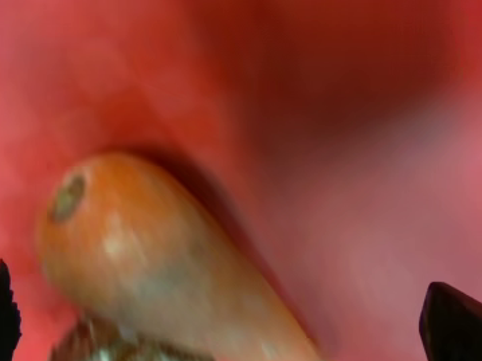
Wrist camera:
Measured along the approach axis, the fingertips are short of the carrot seen at (142,259) by 0.8 cm.
Getting the TCP in line with the carrot seen at (142,259) takes 1.7 cm left and 0.7 cm up.
